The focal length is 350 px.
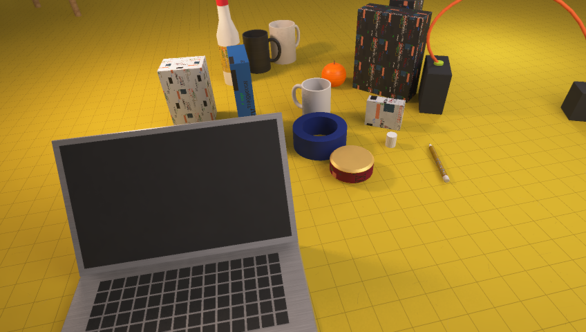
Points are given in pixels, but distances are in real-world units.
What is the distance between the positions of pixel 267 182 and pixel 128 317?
261 millimetres

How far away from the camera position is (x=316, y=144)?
69.6 cm

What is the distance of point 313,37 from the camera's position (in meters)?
1.29

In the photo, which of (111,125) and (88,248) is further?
(111,125)

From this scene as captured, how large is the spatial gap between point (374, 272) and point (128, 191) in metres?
0.38

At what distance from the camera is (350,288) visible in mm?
493

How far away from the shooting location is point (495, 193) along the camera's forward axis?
0.62 metres

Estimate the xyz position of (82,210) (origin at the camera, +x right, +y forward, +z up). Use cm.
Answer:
(-30.8, 50.7, -6.5)

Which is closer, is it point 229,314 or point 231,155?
point 229,314

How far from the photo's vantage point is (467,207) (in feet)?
1.98

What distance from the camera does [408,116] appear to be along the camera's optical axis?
83.7 cm

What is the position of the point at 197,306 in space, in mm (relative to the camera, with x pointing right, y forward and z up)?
(-129, 469, -191)

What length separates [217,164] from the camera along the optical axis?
1.710 feet

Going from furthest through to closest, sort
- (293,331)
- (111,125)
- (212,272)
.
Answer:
1. (111,125)
2. (212,272)
3. (293,331)

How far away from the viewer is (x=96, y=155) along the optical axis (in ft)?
1.64

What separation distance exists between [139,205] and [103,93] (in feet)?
2.15

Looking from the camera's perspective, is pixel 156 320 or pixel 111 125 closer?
pixel 156 320

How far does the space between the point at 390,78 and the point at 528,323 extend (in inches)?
23.99

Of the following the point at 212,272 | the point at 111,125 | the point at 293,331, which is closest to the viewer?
the point at 293,331

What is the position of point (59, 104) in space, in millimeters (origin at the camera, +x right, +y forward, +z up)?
(-657, 971, 174)

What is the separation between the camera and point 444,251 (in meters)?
0.53

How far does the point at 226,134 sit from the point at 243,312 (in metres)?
0.25

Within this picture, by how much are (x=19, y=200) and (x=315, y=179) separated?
57.5 cm
